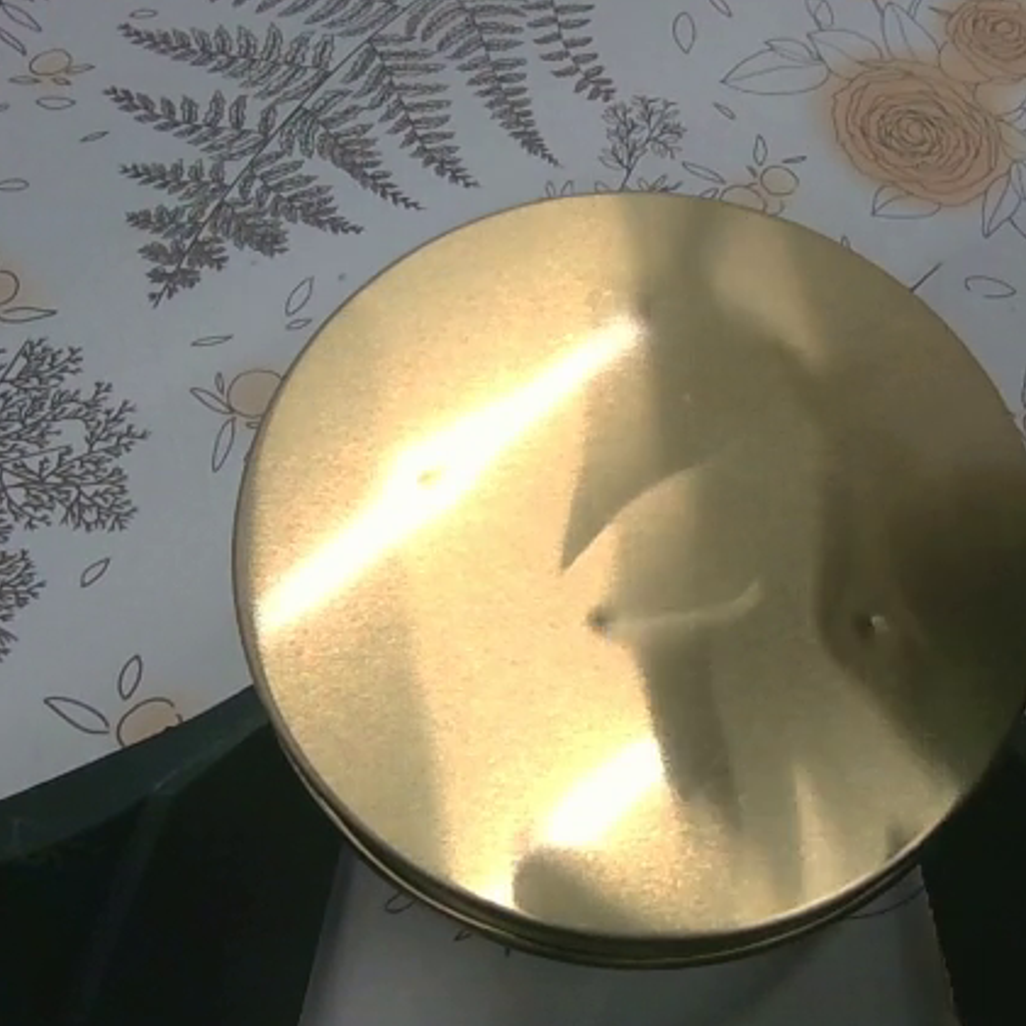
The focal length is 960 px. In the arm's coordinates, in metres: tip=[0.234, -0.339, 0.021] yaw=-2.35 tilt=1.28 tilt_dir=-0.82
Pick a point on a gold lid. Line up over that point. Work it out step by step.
Gold lid: pixel (642, 573)
Going straight down, the gripper lands at: (622, 672)
Offset right in the image: about -0.006 m (measured parallel to the ground, though from here the point appears right of the landing spot)
Offset up in the image: about -0.008 m (measured parallel to the ground, though from here the point appears above the landing spot)
Image right, in the arm's axes = (cos(yaw), sin(yaw)) = (cos(-2.35), sin(-2.35)) = (-0.703, -0.711)
Image up, in the arm's axes = (-sin(yaw), cos(yaw)) = (0.711, -0.703)
Move = offset right * image right + offset up * image up = -0.006 * (-0.703, -0.711) + (-0.008) * (0.711, -0.703) = (-0.001, 0.010) m
Goal = tip + move = (0.234, -0.339) + (-0.001, 0.010) = (0.233, -0.329) m
Distance to move = sqrt((-0.001)^2 + 0.010^2) = 0.010 m
Lined up before the move (within 0.02 m)? 0.010 < 0.02, so yes
